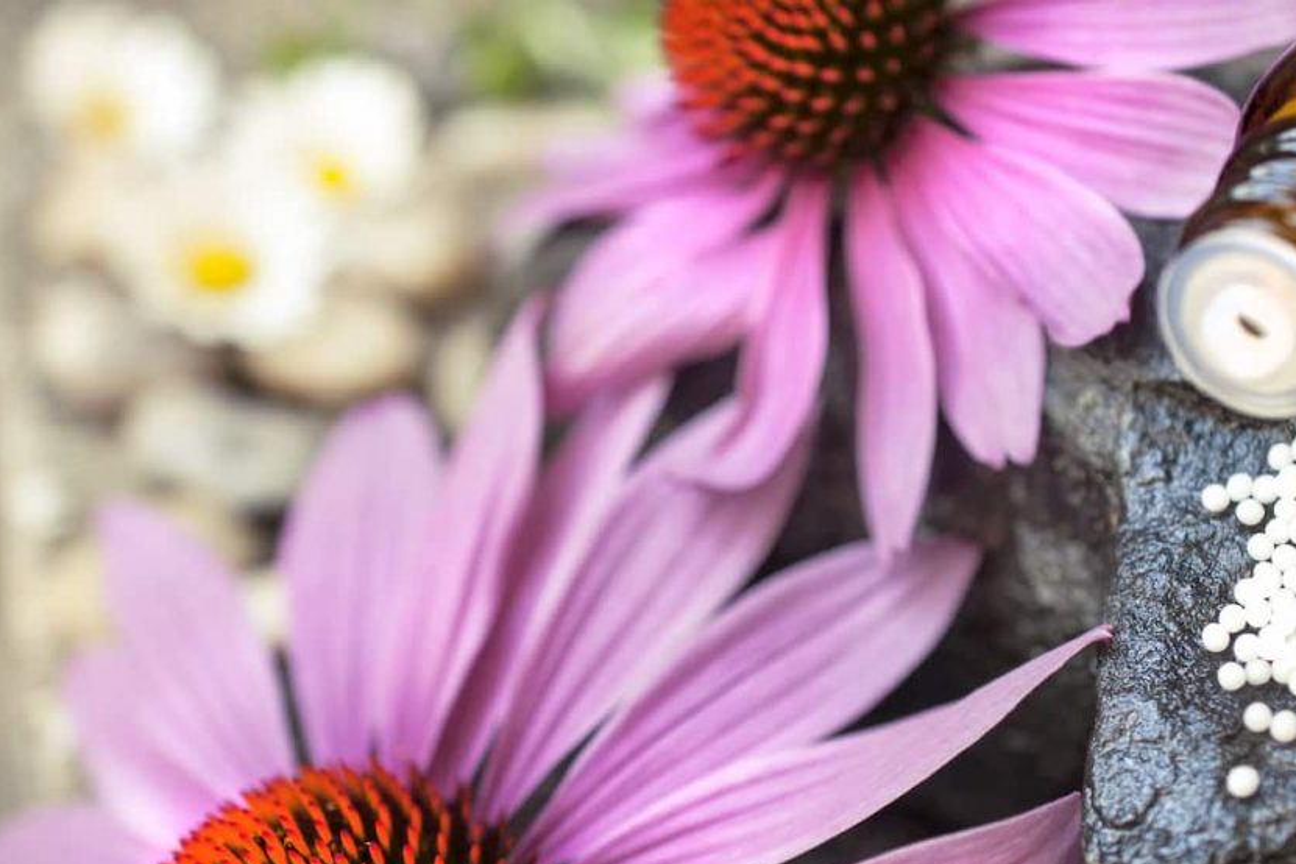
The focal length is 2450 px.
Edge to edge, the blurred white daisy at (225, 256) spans 0.03 m.
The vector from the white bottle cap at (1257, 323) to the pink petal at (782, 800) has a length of 0.06 m.
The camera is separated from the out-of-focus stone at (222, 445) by 0.33 m.
